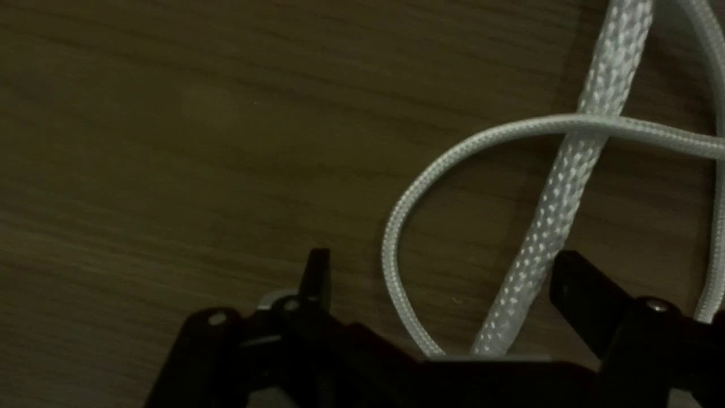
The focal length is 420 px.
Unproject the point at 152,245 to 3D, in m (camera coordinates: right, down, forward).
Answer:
(-0.088, 0.016, 0.171)

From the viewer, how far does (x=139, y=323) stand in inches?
7.18

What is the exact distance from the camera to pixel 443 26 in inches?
5.66

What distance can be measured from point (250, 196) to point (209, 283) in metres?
0.043

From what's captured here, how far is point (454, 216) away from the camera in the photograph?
0.541ft

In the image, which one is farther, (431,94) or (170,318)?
(170,318)

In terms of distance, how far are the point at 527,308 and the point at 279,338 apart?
107mm

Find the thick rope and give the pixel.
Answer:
(557,198)

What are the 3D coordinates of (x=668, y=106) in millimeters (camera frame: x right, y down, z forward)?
(109, -36, 150)

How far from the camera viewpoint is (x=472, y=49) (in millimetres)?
146

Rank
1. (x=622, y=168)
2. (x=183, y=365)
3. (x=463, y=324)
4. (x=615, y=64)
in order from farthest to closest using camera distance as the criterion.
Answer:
(x=463, y=324)
(x=622, y=168)
(x=615, y=64)
(x=183, y=365)

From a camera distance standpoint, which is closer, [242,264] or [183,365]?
[183,365]

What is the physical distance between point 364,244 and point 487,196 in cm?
5.2

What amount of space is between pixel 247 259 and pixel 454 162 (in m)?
0.092

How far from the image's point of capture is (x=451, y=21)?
143 mm

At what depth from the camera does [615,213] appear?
163 millimetres

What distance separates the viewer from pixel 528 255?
16.4 centimetres

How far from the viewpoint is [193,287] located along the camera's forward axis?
17.7 cm
